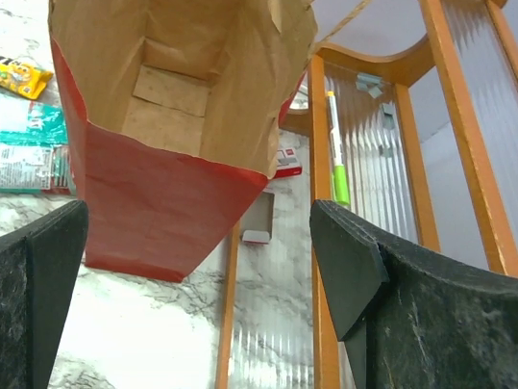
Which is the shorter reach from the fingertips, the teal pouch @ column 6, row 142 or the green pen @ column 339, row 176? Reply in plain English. The hand is nearer to either the teal pouch @ column 6, row 142 or the green pen @ column 339, row 176, and that one is the green pen.
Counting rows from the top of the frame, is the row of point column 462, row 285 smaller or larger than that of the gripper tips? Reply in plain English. The row number is larger for point column 462, row 285.
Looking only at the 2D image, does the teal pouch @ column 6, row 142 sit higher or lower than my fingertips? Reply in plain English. The teal pouch @ column 6, row 142 is higher in the 2D image.
